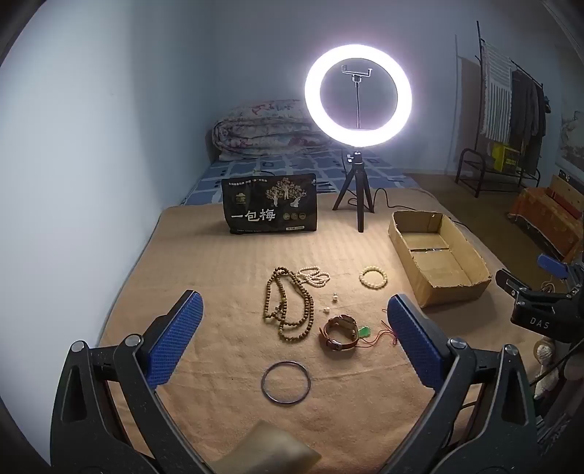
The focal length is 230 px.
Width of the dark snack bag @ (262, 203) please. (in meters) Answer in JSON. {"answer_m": 0.143}
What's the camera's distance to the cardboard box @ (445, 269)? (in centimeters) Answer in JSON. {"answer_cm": 42.3}
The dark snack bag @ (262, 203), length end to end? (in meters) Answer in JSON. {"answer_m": 0.236}
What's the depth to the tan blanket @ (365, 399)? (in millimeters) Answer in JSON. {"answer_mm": 237}
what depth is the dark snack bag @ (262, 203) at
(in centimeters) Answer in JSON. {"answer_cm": 56.0}
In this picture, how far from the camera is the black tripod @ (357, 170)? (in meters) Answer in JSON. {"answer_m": 0.560}
